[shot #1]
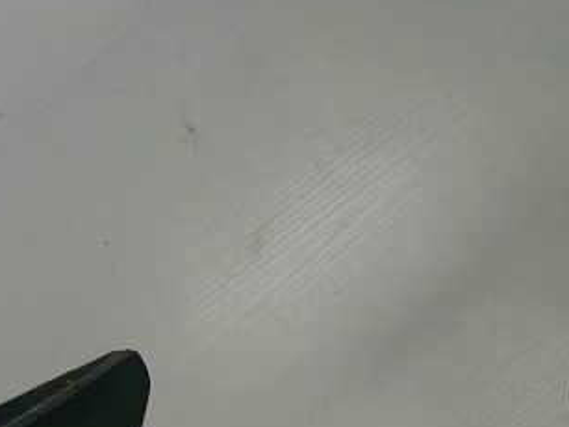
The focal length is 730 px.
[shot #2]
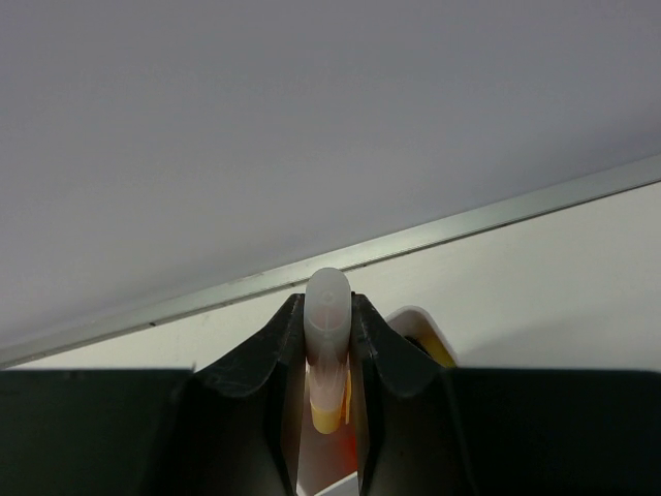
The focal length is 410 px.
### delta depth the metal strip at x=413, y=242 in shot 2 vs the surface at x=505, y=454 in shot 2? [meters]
0.329

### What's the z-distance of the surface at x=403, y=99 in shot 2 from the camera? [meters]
0.231

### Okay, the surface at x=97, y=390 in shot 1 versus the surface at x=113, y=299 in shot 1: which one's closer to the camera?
surface at x=97, y=390 in shot 1

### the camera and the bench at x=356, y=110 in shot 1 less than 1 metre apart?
Yes

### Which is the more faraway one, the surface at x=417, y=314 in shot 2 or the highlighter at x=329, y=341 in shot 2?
surface at x=417, y=314 in shot 2

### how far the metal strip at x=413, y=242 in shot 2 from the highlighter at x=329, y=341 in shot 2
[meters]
0.249

